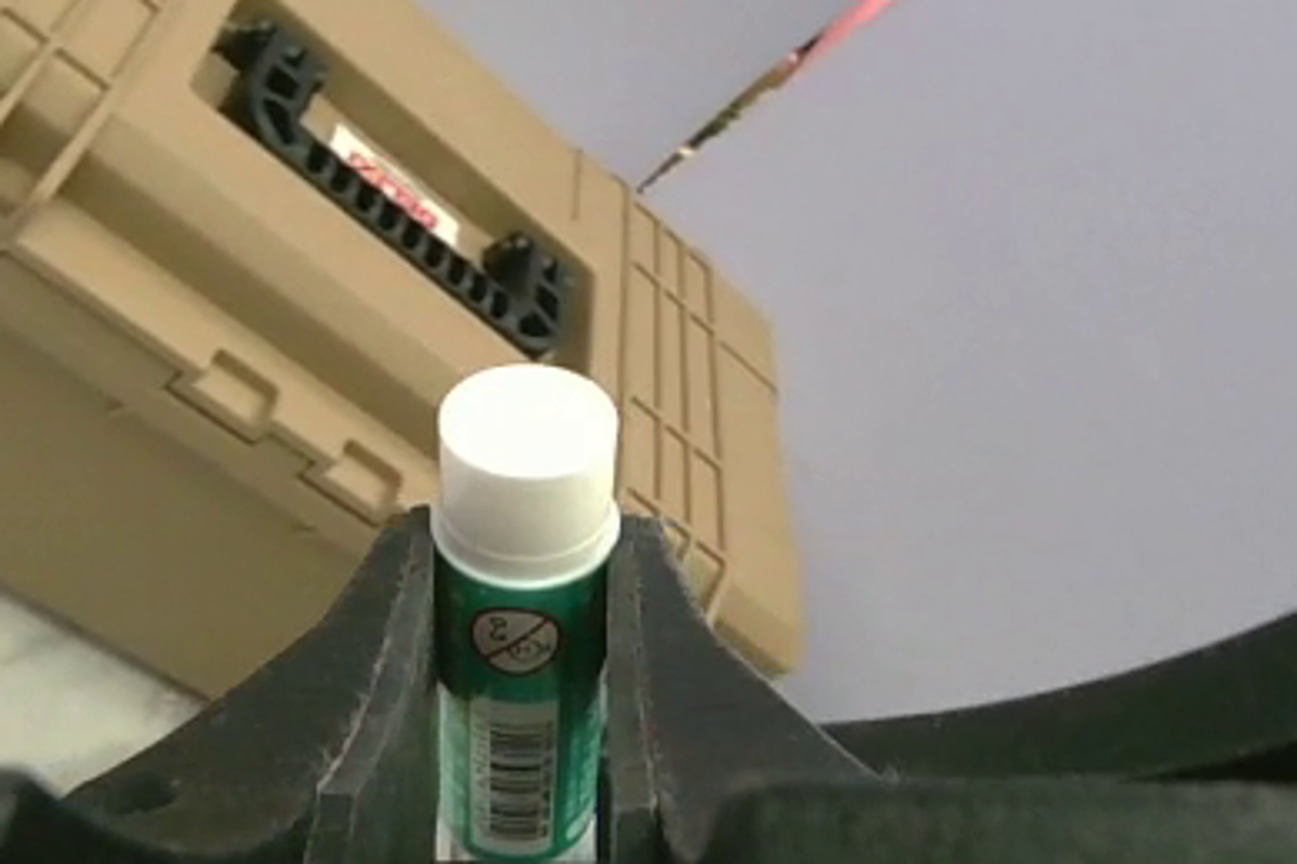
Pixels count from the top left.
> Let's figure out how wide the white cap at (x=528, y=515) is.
approximately 0.7 in
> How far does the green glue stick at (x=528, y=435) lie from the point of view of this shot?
approximately 4.9 in
